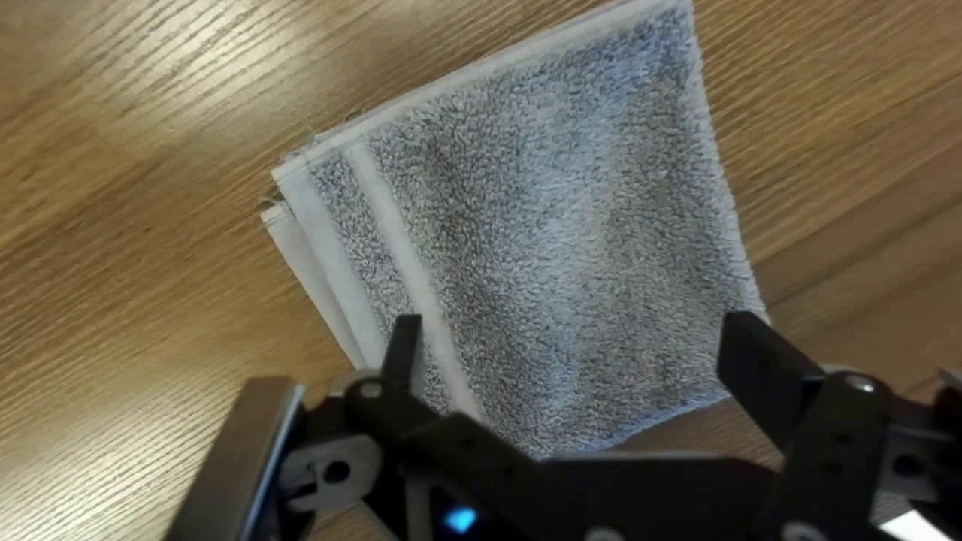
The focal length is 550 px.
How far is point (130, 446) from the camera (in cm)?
26.1
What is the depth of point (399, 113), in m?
0.210
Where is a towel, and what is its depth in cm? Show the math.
Location: (512, 207)
Endpoints: (471, 65), (629, 435)
Size in pixels = √((629 - 471)² + (435 - 65)²) = 402 px
True size ≈ 17.3 cm
Distance = focal length · true size / size in pixels = 550 · 17.3 / 402 = 23.7 cm
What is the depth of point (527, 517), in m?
0.075
